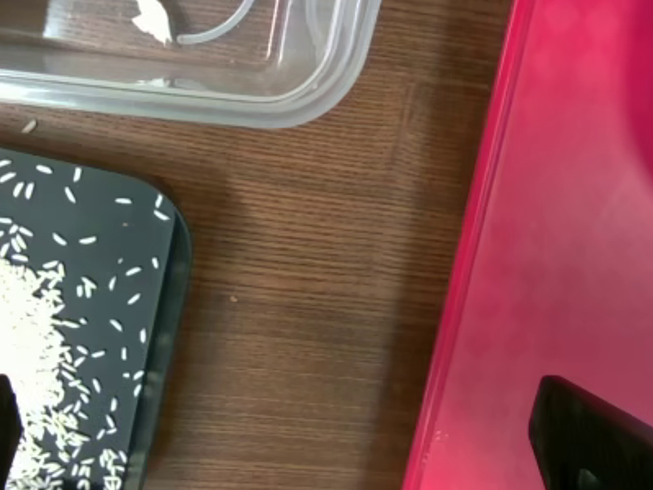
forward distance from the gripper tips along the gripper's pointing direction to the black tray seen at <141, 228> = 0.119 meters
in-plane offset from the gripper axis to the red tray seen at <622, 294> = right by 0.158 meters, down by 0.066 meters
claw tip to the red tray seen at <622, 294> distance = 0.215 meters
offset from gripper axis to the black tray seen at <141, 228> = left by 0.055 meters, down by 0.026 meters
